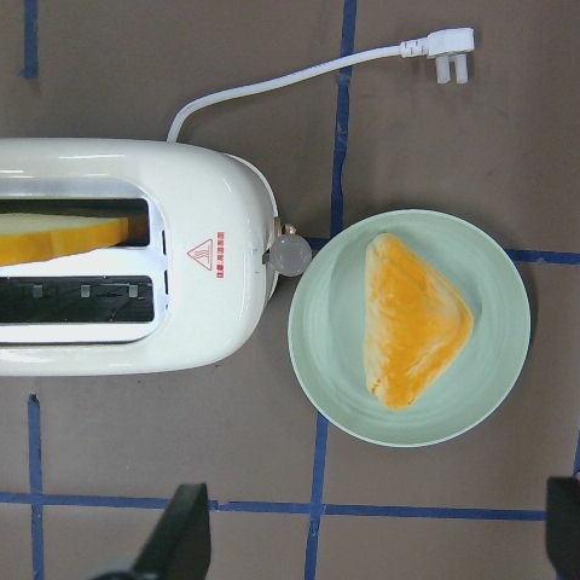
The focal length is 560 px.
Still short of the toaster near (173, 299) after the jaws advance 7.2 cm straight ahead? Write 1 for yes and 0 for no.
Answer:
1
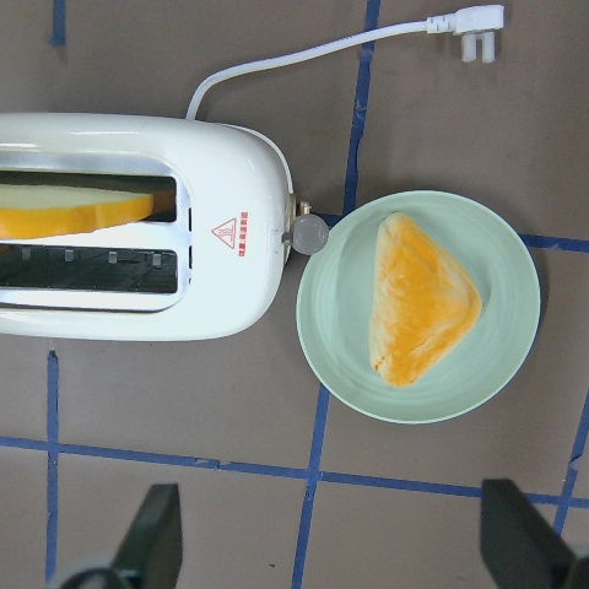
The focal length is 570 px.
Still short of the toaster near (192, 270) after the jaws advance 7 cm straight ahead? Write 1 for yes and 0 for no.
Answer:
1
